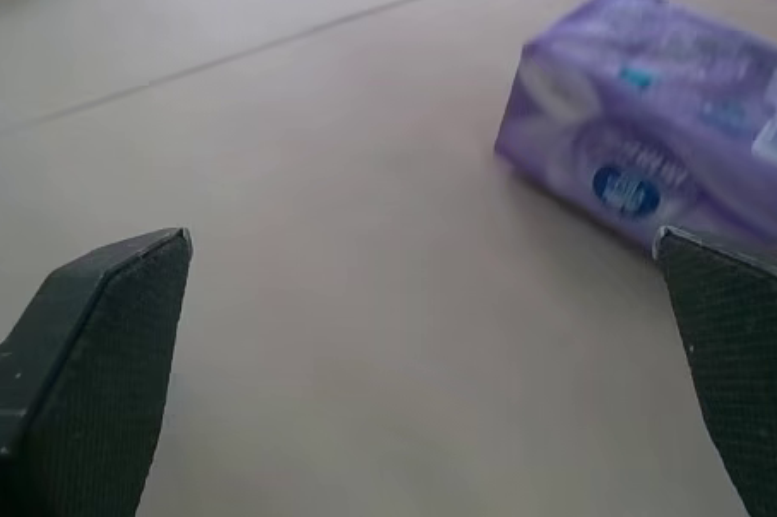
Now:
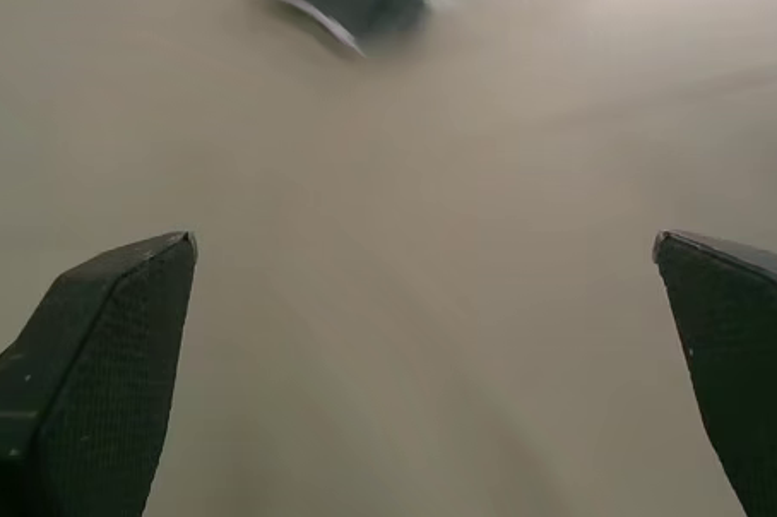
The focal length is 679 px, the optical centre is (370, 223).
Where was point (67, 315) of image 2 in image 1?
on the gripper
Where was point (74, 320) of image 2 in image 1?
on the gripper
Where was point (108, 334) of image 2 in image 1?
on the gripper
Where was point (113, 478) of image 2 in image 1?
on the gripper
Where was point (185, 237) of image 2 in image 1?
on the gripper
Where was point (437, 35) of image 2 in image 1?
out of view
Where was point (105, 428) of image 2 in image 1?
on the gripper
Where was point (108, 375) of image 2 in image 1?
on the gripper
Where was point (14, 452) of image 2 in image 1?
on the gripper
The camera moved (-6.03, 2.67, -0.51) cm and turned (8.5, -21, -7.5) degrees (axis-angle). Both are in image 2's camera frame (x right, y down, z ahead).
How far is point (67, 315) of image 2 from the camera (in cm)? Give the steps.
Match in image 1: it moves with the camera, so can't triangulate
Depth by eye ≈ 6.9 cm
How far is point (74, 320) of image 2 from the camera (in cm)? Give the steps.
Match in image 1: it moves with the camera, so can't triangulate
Depth by eye ≈ 6.8 cm
